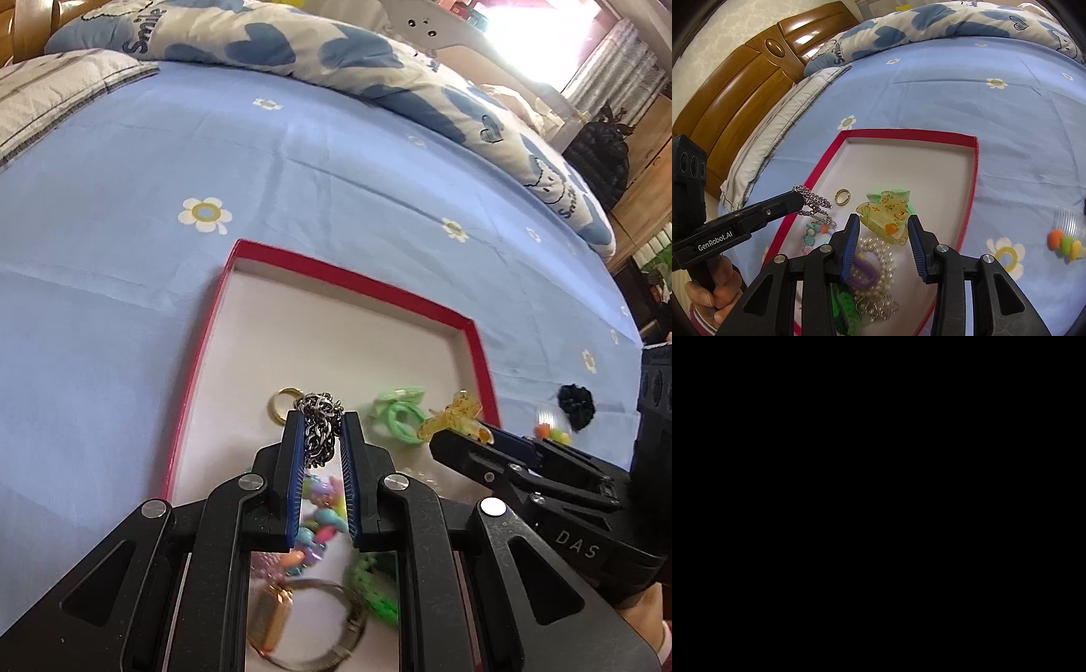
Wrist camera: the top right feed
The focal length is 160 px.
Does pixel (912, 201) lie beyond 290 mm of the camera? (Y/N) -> N
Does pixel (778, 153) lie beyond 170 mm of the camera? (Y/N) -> Y
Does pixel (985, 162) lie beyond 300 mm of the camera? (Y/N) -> N
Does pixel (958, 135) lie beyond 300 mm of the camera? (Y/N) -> N
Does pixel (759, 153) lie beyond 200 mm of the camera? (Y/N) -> Y
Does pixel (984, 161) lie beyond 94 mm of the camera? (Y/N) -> Y
